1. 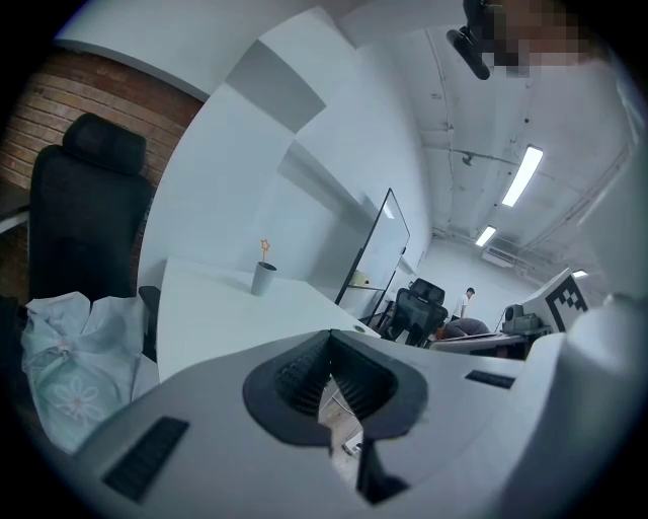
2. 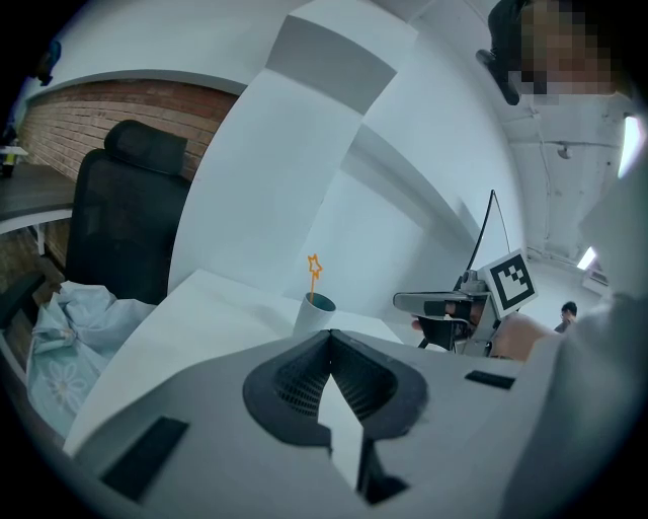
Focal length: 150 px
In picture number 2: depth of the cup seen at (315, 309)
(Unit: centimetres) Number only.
30.4
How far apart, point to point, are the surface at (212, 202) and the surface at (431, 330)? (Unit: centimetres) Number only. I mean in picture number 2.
61.0
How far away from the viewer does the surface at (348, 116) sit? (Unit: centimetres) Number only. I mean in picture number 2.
41.4
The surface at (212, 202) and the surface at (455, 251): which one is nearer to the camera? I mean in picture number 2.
surface at (212, 202)
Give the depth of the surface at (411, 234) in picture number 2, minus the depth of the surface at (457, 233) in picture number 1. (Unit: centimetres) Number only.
-267.5
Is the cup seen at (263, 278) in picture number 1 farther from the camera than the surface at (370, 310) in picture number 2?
No.
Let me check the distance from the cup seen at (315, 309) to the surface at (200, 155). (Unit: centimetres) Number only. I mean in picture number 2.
73.0
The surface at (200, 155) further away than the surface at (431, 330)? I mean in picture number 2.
Yes.
